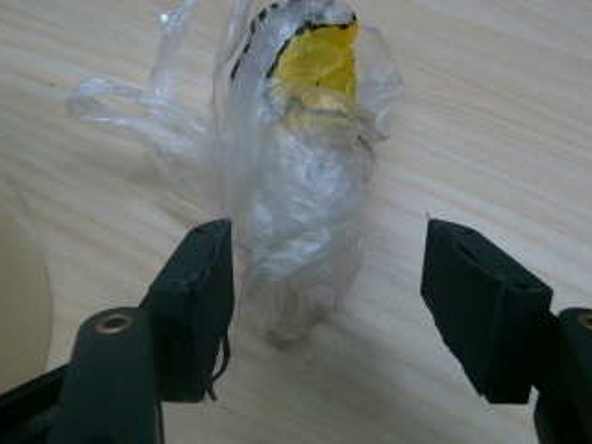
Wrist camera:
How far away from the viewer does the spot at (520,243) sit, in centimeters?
14.9 cm
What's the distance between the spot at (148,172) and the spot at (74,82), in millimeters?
65 mm
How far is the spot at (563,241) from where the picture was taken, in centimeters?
14.9 cm
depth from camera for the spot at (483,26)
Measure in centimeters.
20.4 cm
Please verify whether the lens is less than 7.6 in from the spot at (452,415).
yep
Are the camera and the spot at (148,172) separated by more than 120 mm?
yep
